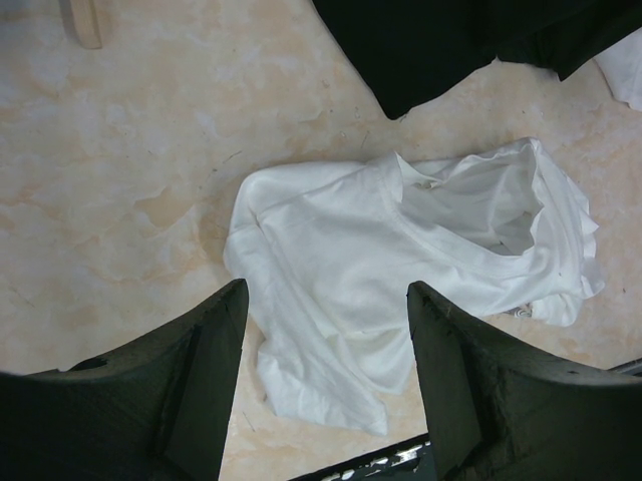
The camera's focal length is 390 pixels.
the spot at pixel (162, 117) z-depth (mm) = 310
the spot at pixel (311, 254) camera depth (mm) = 293
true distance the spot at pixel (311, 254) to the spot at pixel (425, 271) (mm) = 93
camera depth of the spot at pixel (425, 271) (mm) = 311
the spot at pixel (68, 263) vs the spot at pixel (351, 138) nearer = spot at pixel (68, 263)
